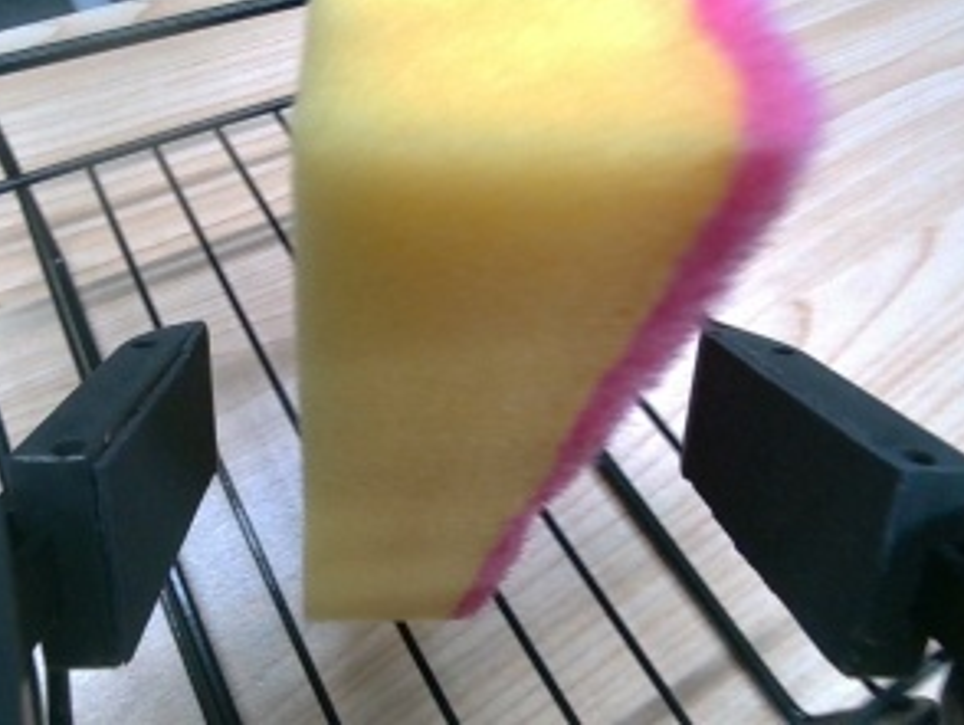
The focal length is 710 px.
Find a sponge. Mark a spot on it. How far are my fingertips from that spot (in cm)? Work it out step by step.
Where the fingertips would meet: at (441, 379), depth ≈ 11.4 cm
Sponge: at (555, 119), depth ≈ 4.1 cm
Forward = object depth − fingertip depth = 4.1 − 11.4 = -7.3 cm
Right of the fingertips ≈ 0.0 cm
Down from the fingertips ≈ -2.0 cm
Distance = √(forward² + right² + down²) = √((-7.3)² + 0.0² + (-2.0)²) = 7.6 cm
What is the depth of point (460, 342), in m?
0.054
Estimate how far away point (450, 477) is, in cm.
7.5
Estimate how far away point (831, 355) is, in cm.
20.9
